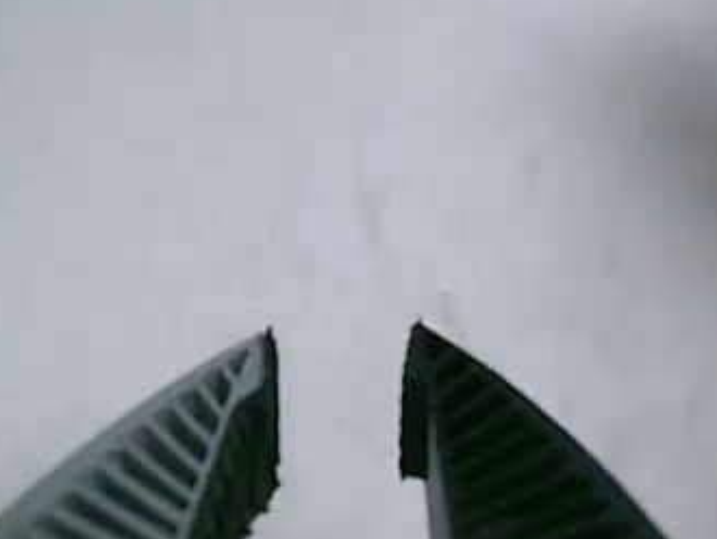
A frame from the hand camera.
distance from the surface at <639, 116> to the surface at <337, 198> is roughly 84mm
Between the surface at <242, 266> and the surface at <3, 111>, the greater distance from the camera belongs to the surface at <3, 111>.
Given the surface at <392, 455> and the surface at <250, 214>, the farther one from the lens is the surface at <250, 214>.
